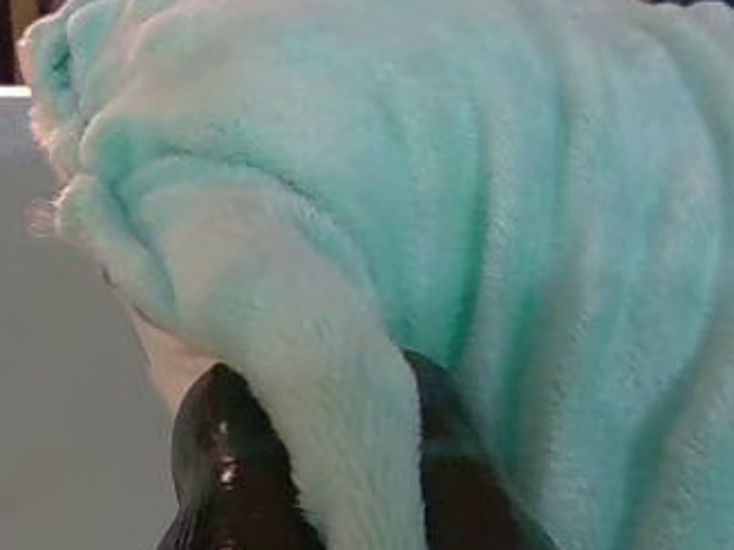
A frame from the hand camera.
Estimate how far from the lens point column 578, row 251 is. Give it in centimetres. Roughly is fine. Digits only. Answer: 11
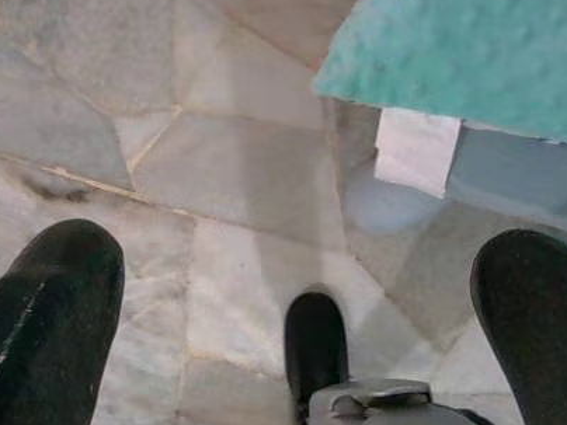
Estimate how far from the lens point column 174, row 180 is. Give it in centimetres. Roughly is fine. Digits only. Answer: 70
